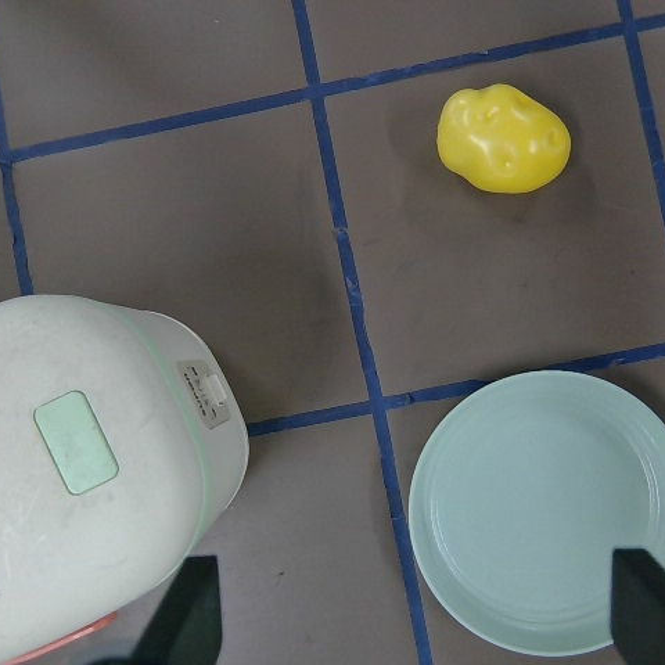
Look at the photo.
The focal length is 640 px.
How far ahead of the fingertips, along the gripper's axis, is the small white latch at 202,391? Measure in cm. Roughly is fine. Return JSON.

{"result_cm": 23}

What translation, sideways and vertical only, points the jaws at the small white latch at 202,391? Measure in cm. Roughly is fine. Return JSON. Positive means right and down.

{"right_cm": -11, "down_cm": 0}

